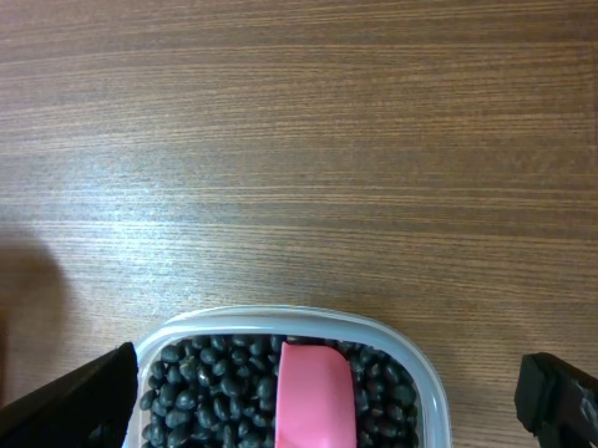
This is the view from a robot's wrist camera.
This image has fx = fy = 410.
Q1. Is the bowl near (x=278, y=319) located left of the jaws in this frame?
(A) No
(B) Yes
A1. B

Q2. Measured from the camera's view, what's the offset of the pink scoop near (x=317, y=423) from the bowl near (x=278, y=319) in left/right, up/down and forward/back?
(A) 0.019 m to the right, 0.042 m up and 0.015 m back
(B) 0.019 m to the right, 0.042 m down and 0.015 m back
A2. B

